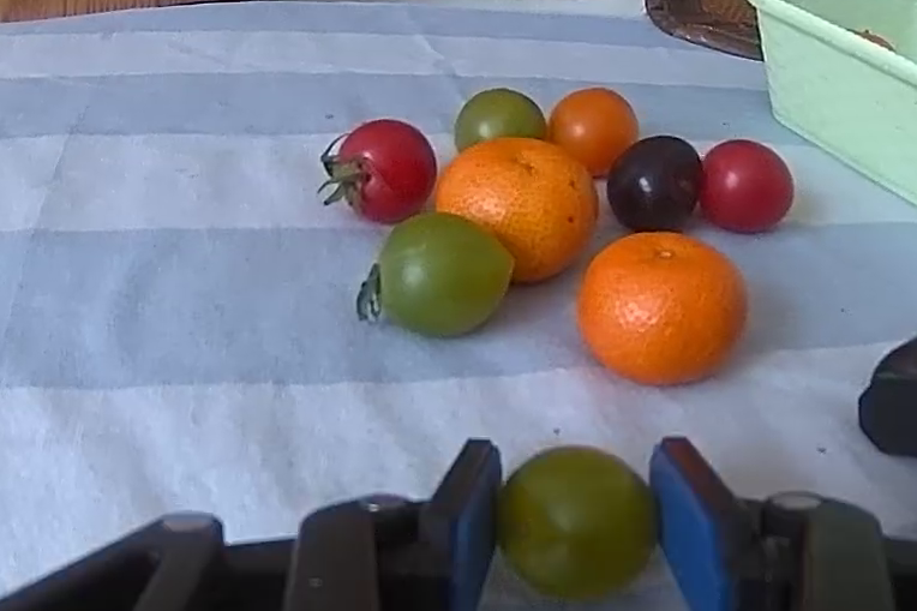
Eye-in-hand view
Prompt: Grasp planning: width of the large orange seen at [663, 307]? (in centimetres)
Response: 3.8 cm.

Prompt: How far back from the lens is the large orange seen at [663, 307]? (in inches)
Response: 7.7 in.

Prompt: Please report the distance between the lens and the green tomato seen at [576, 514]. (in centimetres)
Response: 14.1 cm.

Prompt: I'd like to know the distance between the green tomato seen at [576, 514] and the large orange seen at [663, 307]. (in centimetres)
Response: 6.4 cm.

